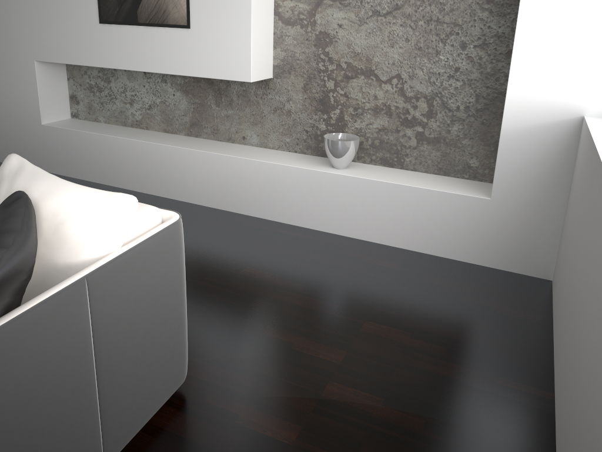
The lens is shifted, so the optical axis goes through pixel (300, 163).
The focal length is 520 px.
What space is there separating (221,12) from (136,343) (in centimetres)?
215

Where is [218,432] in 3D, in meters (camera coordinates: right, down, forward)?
(-0.26, 0.86, 1.66)

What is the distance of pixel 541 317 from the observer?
236 centimetres

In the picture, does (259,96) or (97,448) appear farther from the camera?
(259,96)

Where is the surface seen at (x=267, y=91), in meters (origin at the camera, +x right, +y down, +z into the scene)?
(-0.22, -0.48, 3.43)

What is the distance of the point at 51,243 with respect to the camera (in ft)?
4.60

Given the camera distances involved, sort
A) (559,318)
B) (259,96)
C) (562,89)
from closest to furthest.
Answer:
(559,318), (562,89), (259,96)

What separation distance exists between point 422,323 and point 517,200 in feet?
2.85

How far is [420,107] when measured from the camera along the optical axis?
120 inches

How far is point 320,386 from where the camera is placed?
6.15 feet

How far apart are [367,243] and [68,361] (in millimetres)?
2033

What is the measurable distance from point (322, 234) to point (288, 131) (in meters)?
0.74

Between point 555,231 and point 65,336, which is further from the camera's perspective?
point 555,231

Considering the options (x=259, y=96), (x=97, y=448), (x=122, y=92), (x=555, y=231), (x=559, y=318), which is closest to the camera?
(x=97, y=448)

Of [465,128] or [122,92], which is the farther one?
[122,92]

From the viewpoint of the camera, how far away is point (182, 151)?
349 cm

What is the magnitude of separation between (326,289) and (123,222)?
1355 mm

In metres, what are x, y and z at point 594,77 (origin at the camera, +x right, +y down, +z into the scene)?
(1.35, -0.40, 2.39)

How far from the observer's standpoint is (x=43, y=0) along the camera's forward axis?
3.68 m

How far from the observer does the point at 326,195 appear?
10.2ft

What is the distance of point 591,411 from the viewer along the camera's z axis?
1206 millimetres

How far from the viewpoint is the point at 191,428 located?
167 cm

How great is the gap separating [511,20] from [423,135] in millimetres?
779
